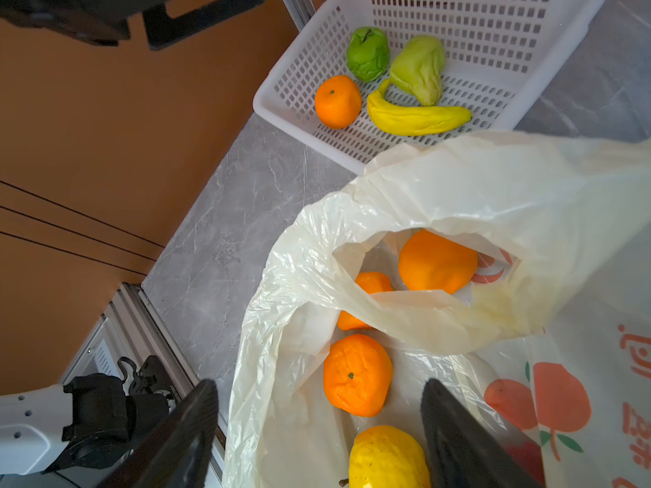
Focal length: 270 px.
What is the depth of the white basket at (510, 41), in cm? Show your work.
Physical span ≈ 36.9 cm
Opposite edges: (260, 87), (545, 87)
Apparent span = 545 − 260 = 285 px
Distance from the camera = focal length × physical span ÷ apparent span = 270 × 36.9 ÷ 285 = 35.0 cm
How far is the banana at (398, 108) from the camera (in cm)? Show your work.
Physical span ≈ 13.3 cm
Opposite edges: (367, 97), (451, 129)
Apparent span = √((451 − 367)² + (129 − 97)²) = 90 px
Distance from the camera = focal length × physical span ÷ apparent span = 270 × 13.3 ÷ 90 = 39.9 cm
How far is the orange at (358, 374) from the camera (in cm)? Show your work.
Physical span ≈ 6.8 cm
Opposite edges: (324, 363), (389, 385)
Apparent span = √((389 − 324)² + (385 − 363)²) = 69 px
Distance from the camera = focal length × physical span ÷ apparent span = 270 × 6.8 ÷ 69 = 26.6 cm
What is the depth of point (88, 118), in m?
0.47
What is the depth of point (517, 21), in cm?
31.5
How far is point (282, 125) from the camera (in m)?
0.38
